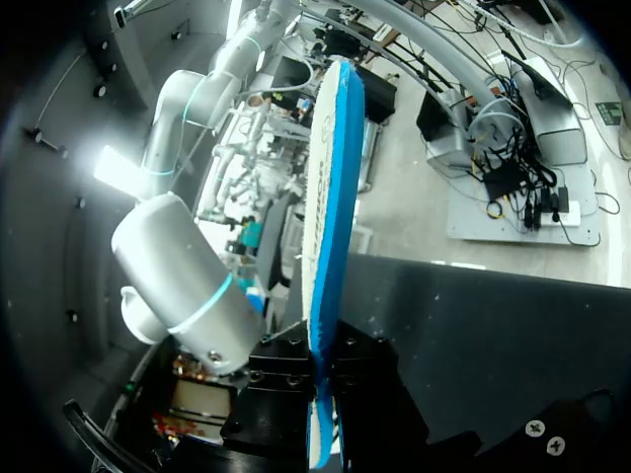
> Is the point at (262, 242) further away from the camera than the point at (240, 75)? True or false?
true
> Is the point at (458, 172) further away from the camera than the point at (201, 185)? True or false?
false
> Is the point at (253, 130) further away from the camera than the point at (282, 116)? True or false?
false
> What's the distance between the point at (458, 172) and the point at (253, 130)? Measure in meters.
1.58 meters
> Compute the depth of the point at (228, 235) in camera coordinates. Measure in meters.
5.12 meters
> how far away is the point at (282, 116) from the point at (240, 75)
Measure in meters.
1.74 meters
